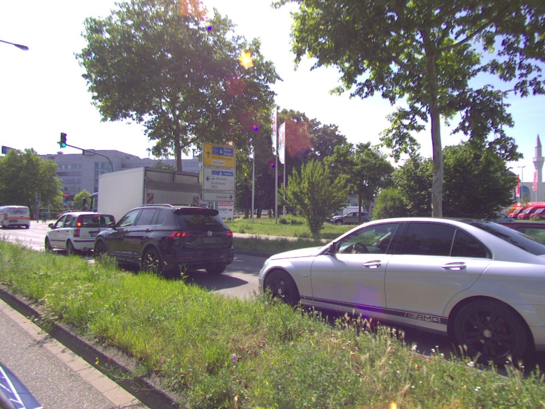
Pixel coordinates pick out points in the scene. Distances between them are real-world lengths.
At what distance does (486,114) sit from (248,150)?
1149 centimetres

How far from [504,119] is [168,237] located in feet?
39.0

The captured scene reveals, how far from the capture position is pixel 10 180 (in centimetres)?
8027

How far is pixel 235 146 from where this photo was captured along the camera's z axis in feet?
68.5

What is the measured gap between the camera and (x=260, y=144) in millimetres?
19686

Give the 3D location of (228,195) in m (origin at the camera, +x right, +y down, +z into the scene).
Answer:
(-2.32, -0.47, 18.94)

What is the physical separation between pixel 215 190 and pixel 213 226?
10.7m

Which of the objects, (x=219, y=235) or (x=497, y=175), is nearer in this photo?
(x=219, y=235)

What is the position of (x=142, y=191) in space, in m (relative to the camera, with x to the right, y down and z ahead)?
(-5.06, -0.48, 14.10)

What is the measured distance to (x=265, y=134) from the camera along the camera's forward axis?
20.4m

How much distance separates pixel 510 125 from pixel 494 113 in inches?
27.5

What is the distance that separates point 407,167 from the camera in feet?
59.4

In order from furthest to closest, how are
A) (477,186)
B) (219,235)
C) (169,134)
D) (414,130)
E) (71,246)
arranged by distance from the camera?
(169,134) > (477,186) > (414,130) > (71,246) > (219,235)

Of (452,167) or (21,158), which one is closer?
(452,167)

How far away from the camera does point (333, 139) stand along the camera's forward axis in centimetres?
7827

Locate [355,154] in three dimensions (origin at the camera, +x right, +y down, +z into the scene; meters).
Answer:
(7.24, -4.26, 30.77)

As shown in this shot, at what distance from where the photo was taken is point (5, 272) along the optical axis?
700cm

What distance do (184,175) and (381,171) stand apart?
61.4 ft

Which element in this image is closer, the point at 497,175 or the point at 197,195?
the point at 197,195

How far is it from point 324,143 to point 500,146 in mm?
66432

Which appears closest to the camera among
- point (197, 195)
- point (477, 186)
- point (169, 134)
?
point (197, 195)

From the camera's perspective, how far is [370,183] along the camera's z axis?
1307 inches

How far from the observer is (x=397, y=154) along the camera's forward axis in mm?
15050
